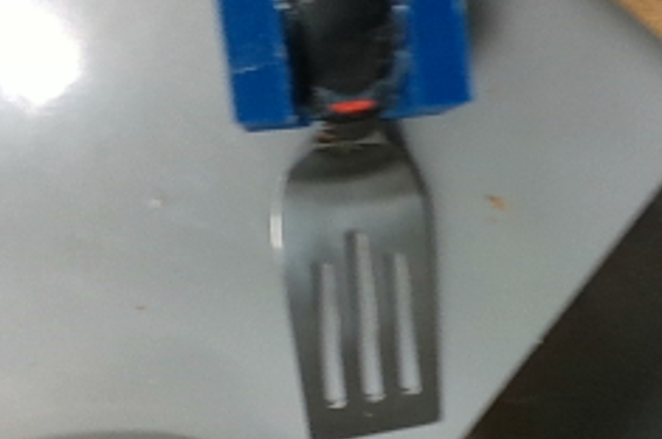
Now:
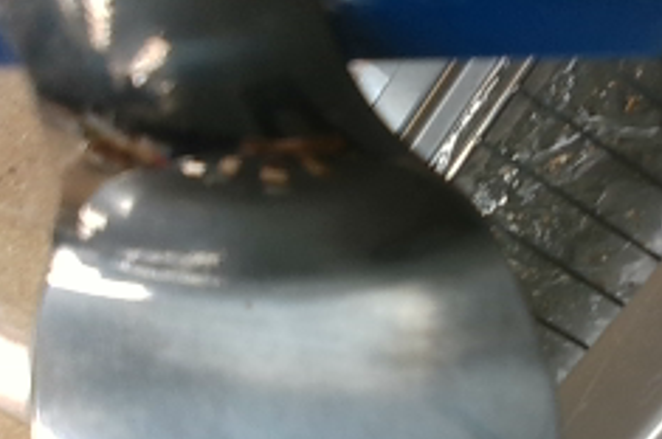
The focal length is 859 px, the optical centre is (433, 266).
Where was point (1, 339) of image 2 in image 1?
out of view
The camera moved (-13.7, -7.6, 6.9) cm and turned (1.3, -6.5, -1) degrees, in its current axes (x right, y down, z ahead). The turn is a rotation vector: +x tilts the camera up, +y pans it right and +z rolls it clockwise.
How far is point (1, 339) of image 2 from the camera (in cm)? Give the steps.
Match in image 1: out of view, so can't triangulate
Depth by eye ≈ 39.4 cm
